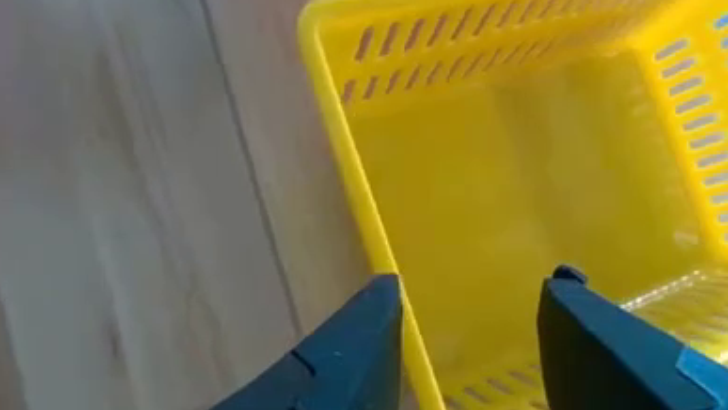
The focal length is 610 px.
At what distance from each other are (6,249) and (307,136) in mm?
192

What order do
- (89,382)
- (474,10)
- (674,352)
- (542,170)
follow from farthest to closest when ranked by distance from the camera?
1. (89,382)
2. (542,170)
3. (474,10)
4. (674,352)

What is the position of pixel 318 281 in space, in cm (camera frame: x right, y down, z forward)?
(-1.3, 2.2, 18.3)

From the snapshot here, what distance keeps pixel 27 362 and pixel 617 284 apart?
263mm

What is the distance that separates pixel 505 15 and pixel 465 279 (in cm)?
8.3

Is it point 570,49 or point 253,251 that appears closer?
point 570,49

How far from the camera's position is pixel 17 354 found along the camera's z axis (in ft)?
0.964

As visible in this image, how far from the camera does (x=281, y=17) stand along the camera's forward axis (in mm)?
195

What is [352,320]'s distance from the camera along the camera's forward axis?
0.276ft

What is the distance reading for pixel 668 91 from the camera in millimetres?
224

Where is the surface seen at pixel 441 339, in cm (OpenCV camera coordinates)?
(2.5, 4.2, 19.0)

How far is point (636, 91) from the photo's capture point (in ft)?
0.750

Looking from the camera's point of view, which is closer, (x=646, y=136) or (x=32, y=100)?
(x=646, y=136)

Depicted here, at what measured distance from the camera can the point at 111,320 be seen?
0.306 m

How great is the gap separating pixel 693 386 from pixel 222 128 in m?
0.302

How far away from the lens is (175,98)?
333mm

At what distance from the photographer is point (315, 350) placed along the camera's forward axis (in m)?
0.075

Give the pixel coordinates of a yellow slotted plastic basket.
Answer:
(602,183)
